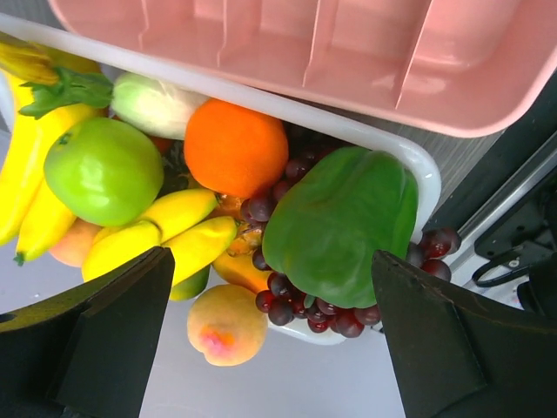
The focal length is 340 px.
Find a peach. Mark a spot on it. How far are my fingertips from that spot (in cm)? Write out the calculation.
Where the fingertips would meet: pixel (271, 252), depth ≈ 14.9 cm
Peach: pixel (227, 324), depth ≈ 30.2 cm
Ahead = object depth - fingertip depth = 30.2 - 14.9 = 15.3 cm
Right of the fingertips ≈ -4.2 cm
Down from the fingertips ≈ 8.2 cm
Distance = √(ahead² + right² + down²) = √(15.3² + (-4.2)² + 8.2²) = 17.9 cm
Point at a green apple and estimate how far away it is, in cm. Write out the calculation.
Position in the image: (103, 169)
Edge pixels: (68, 132), (144, 209)
Span in the image = √((144 - 68)² + (209 - 132)²) = 108 px
Physical span ≈ 7.4 cm
Depth = focal length × physical span / span in the image = 340 × 7.4 / 108 = 23.3 cm
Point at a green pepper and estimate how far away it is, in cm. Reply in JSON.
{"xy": [338, 222], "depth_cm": 17.4}
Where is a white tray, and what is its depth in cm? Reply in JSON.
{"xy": [282, 107], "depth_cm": 20.0}
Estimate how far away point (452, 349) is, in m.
0.08
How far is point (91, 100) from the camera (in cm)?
23.8
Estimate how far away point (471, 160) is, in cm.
29.3
